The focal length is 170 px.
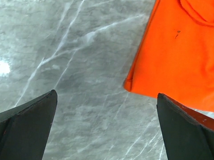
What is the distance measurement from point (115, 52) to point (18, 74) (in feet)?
0.406

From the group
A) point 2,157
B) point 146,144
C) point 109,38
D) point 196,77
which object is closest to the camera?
point 2,157

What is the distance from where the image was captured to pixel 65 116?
0.243 metres

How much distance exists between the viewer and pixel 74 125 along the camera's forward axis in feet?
0.828

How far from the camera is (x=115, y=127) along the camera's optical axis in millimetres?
279

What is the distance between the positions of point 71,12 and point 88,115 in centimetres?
14.1

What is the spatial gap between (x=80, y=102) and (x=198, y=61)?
194mm

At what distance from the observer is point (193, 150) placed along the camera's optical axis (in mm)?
82

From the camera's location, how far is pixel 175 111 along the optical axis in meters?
0.104

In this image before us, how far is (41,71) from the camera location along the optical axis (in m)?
0.213

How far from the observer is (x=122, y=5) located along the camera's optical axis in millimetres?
221

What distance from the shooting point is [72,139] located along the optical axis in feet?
0.848

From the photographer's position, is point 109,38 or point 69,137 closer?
point 109,38

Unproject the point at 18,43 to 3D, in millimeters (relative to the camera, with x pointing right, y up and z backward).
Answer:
(-98, 41, -194)

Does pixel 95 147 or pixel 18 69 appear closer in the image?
pixel 18 69

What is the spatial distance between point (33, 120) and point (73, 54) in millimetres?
124

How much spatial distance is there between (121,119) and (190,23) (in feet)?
0.589

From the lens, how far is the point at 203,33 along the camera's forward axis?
0.843 ft

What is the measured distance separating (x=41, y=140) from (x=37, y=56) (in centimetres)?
11.4

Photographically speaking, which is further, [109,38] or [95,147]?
[95,147]

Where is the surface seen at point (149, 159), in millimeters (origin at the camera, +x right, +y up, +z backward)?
(81, -153, -333)

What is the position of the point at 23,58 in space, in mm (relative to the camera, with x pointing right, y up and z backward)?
(-95, 25, -201)

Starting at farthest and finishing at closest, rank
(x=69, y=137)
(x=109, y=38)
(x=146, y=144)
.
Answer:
1. (x=146, y=144)
2. (x=69, y=137)
3. (x=109, y=38)
